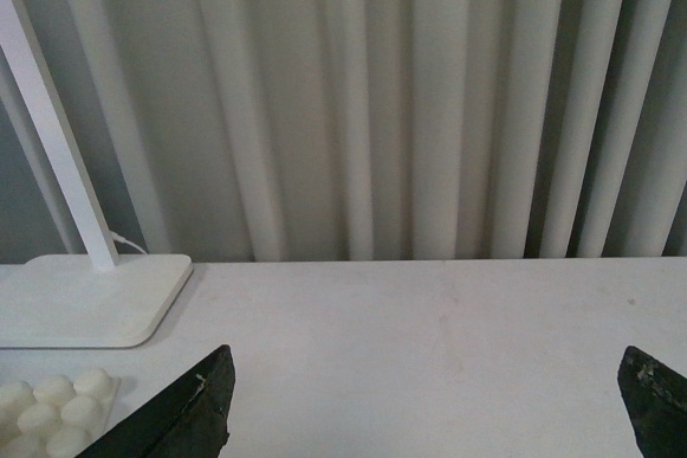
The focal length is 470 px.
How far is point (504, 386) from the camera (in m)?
0.41
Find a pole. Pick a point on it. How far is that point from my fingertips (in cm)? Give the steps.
Where the fingertips would meet: pixel (415, 357), depth ≈ 10.0 cm
Pole: pixel (53, 140), depth ≈ 46.3 cm
Forward = object depth - fingertip depth = 46.3 - 10.0 = 36.3 cm
Right of the fingertips ≈ -33.1 cm
Down from the fingertips ≈ -13.3 cm
Distance = √(forward² + right² + down²) = √(36.3² + (-33.1)² + (-13.3)²) = 50.9 cm
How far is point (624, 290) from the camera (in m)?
0.54
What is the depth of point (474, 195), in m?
0.61
